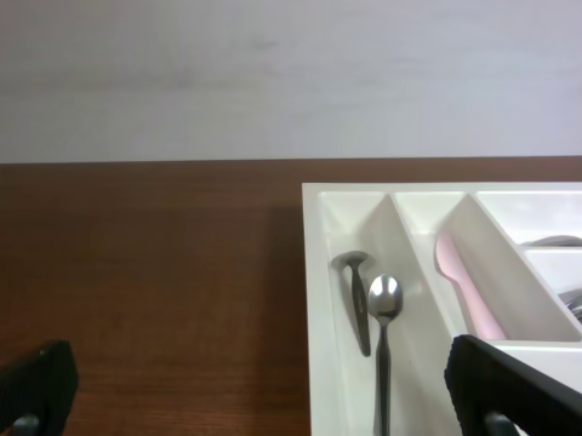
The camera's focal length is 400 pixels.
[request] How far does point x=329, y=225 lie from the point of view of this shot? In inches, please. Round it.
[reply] 17
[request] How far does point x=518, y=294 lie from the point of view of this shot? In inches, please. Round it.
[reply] 13
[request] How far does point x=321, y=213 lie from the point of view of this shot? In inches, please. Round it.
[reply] 16
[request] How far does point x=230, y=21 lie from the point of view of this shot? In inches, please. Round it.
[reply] 21
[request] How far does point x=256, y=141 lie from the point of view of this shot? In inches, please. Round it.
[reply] 24
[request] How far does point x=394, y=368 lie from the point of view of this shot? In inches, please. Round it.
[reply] 11
